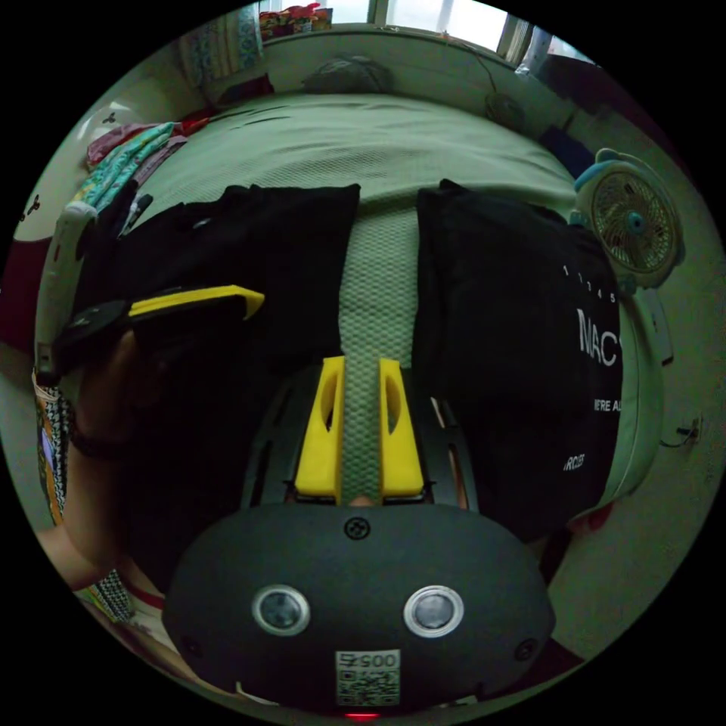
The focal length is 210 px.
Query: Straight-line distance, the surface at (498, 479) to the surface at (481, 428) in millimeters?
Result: 42
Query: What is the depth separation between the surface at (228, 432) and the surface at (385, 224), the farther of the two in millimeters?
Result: 51
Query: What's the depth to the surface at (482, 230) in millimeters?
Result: 162
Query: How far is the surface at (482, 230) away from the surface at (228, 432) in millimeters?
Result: 318
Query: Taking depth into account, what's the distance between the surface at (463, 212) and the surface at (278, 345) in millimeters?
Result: 230
